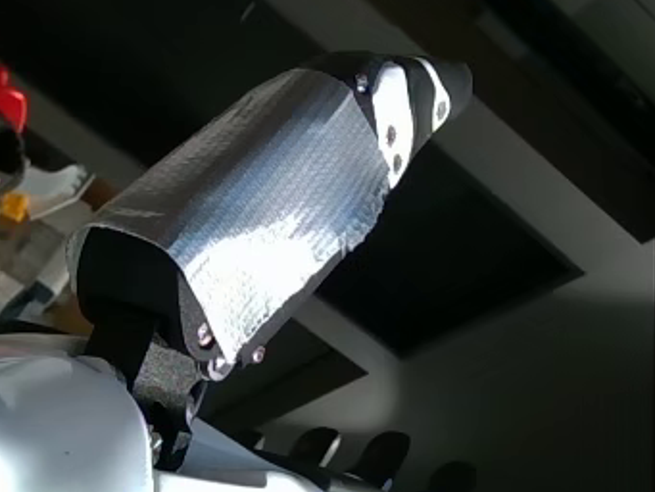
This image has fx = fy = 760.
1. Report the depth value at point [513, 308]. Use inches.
111.1in.
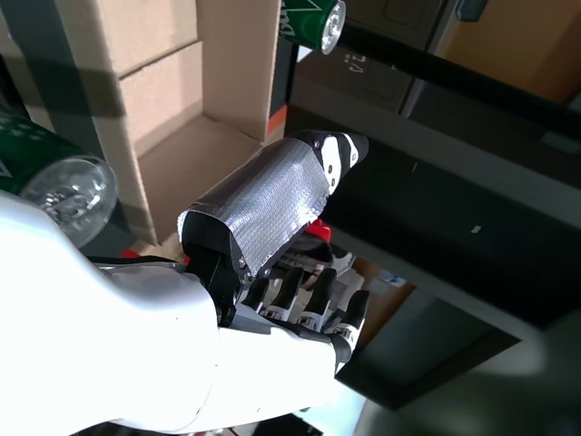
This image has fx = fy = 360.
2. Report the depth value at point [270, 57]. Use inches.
13.8in.
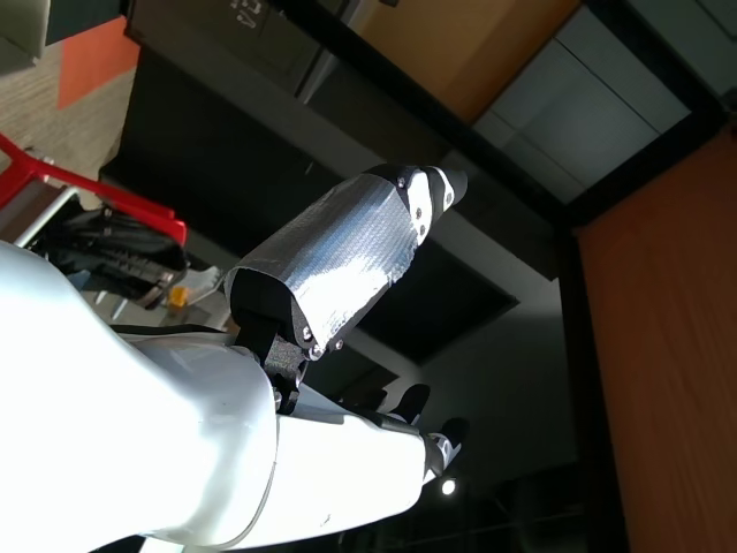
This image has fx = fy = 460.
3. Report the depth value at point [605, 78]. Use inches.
73.4in.
